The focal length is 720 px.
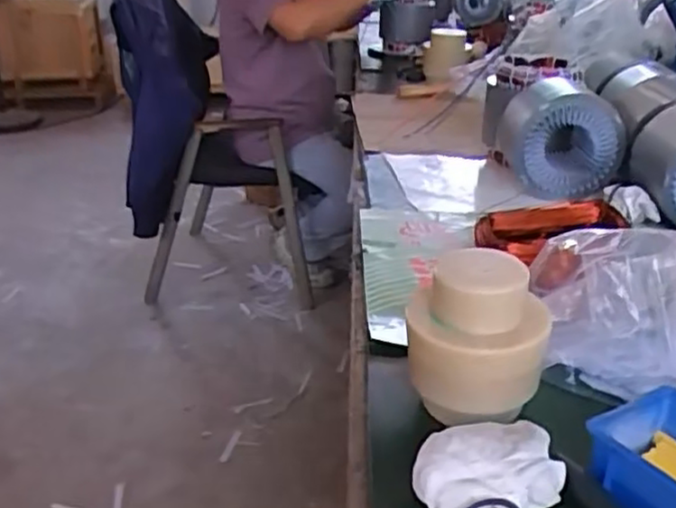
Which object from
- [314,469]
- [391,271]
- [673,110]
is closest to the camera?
[391,271]

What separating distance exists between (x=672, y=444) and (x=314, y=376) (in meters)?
1.60

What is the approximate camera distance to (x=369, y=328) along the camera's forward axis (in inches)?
28.91

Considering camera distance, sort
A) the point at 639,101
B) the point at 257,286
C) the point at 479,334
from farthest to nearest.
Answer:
the point at 257,286, the point at 639,101, the point at 479,334

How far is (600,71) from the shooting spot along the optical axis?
1.38 metres

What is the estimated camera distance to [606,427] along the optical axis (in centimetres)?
51.9

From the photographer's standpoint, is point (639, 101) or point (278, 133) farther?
point (278, 133)

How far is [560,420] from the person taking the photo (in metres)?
0.64

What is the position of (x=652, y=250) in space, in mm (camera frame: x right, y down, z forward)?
(265, -3, 602)

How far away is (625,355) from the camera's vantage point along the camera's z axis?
654mm

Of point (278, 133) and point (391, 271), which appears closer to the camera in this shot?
point (391, 271)

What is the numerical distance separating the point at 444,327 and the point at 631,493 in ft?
0.57

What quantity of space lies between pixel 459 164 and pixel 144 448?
41.51 inches

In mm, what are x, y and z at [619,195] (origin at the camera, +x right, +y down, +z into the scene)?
(411, -85, 1043)

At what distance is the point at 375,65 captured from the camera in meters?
2.31

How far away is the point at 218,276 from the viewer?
9.305 ft

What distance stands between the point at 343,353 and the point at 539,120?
120.7 centimetres

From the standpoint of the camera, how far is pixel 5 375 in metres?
2.19

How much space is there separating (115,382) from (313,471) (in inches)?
28.40

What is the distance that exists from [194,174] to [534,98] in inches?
53.74

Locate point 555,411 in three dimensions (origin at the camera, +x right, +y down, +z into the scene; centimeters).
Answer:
(19.5, 14.1, 63.9)

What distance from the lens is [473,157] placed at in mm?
1327

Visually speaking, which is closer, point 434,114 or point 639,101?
point 639,101
